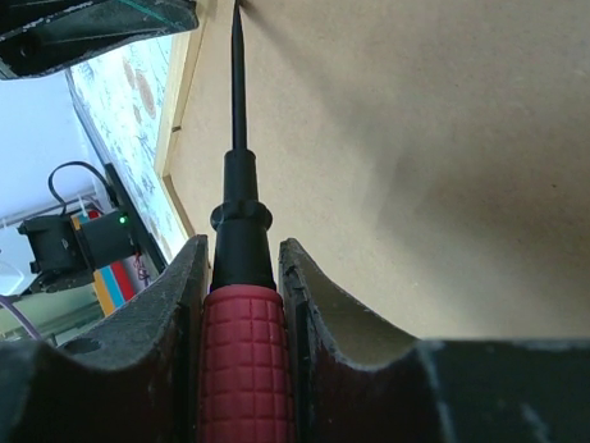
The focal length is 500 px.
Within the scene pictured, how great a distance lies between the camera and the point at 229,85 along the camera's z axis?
20.9 centimetres

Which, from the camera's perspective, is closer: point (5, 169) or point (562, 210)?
point (562, 210)

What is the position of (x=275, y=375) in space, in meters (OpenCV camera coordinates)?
(-0.004, 0.032, 0.107)

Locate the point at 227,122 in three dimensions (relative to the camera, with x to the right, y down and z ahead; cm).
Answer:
(-3.1, -4.6, 22.7)

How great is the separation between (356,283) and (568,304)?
0.082 meters

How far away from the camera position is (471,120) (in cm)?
11.0

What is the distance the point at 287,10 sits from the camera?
0.151 meters

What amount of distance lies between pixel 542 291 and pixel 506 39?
2.13 inches

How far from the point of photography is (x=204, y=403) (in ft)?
0.341

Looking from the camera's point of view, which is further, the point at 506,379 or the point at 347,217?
the point at 347,217

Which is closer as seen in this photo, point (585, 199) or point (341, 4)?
point (585, 199)

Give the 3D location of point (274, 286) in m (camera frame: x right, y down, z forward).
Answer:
(-0.005, 0.015, 0.121)

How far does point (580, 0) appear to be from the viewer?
8.2cm

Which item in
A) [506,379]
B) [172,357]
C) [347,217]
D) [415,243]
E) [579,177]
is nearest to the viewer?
[506,379]

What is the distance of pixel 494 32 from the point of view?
0.317 feet

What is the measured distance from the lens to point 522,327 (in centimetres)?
12.2

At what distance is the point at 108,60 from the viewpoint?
44.3 centimetres

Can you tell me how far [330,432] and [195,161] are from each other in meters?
0.240

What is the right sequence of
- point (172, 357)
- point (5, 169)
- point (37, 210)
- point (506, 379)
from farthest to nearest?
point (37, 210), point (5, 169), point (172, 357), point (506, 379)

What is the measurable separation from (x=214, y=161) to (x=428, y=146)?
6.19 inches

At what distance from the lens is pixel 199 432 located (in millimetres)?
103

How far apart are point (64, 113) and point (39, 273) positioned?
388mm

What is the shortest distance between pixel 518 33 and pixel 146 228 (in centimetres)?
55.2
